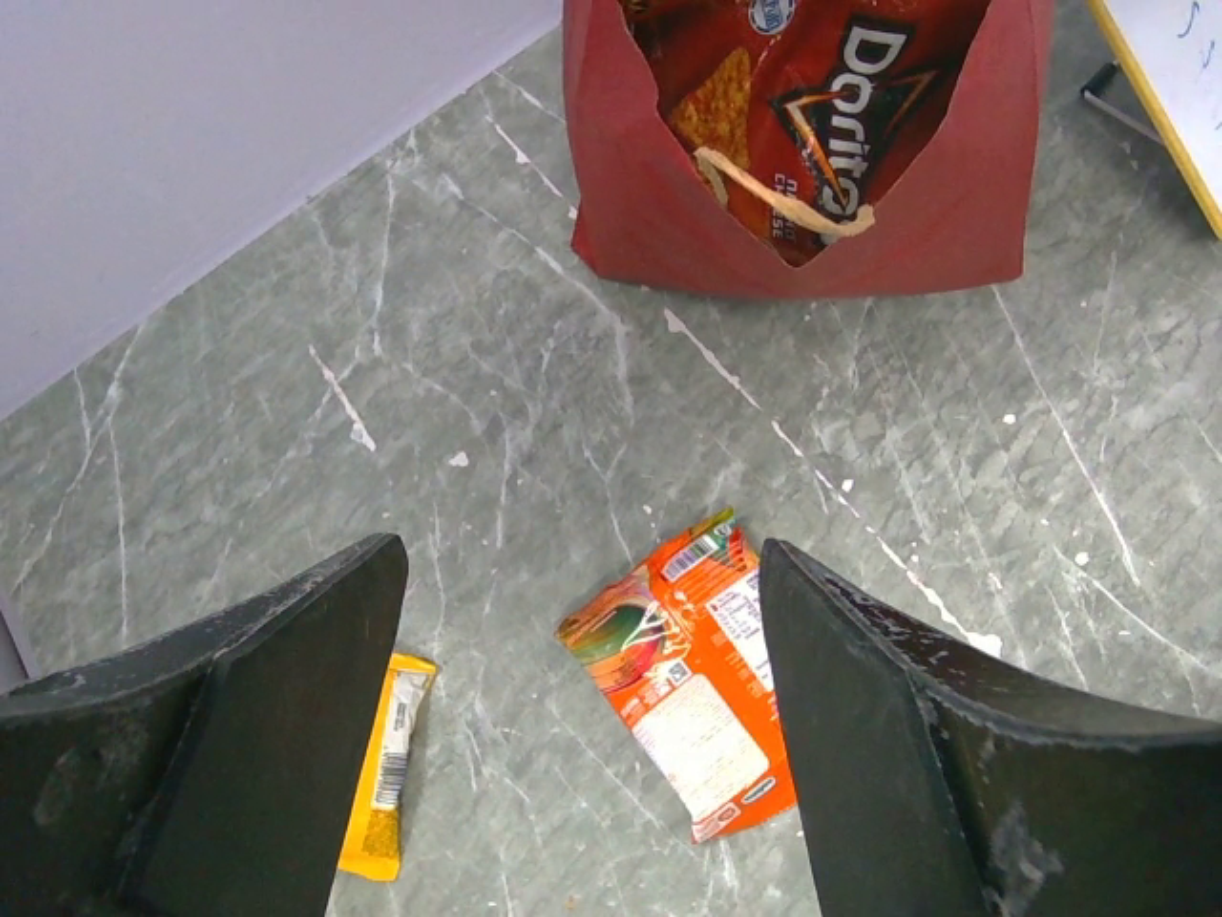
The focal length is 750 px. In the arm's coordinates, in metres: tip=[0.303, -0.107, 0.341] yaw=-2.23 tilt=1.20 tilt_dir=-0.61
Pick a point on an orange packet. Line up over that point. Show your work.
Orange packet: at (669, 640)
Spot straight below the gripper: (683, 663)
Gap right in the picture ≈ -0.008 m
Gap up in the picture ≈ 0.013 m
Picture right, in the arm's axes = (cos(yaw), sin(yaw)) = (cos(-2.23), sin(-2.23)) = (-0.612, -0.790)
Picture up, in the arm's axes = (-sin(yaw), cos(yaw)) = (0.790, -0.612)
Move = gap right × picture right + gap up × picture up = -0.008 × (-0.612, -0.790) + 0.013 × (0.790, -0.612) = (0.015, -0.002) m
Target = tip + move = (0.303, -0.107) + (0.015, -0.002) = (0.318, -0.109) m
Distance to move = √(0.015² + (-0.002)²) = 0.015 m
Lined up already (within 0.02 m)? 0.015 < 0.02, so yes
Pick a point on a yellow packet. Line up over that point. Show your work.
Yellow packet: at (371, 854)
Spot straight below the gripper: (683, 663)
Gap right in the picture ≈ -0.187 m
Gap up in the picture ≈ -0.108 m
Picture right, in the arm's axes = (cos(yaw), sin(yaw)) = (cos(-2.23), sin(-2.23)) = (-0.612, -0.790)
Picture up, in the arm's axes = (-sin(yaw), cos(yaw)) = (0.790, -0.612)
Move = gap right × picture right + gap up × picture up = -0.187 × (-0.612, -0.790) + (-0.108) × (0.790, -0.612) = (0.029, 0.214) m
Target = tip + move = (0.303, -0.107) + (0.029, 0.214) = (0.332, 0.107) m
Distance to move = √(0.029² + 0.214²) = 0.216 m
Lined up already (within 0.02 m)? 0.216 ≥ 0.02, so no
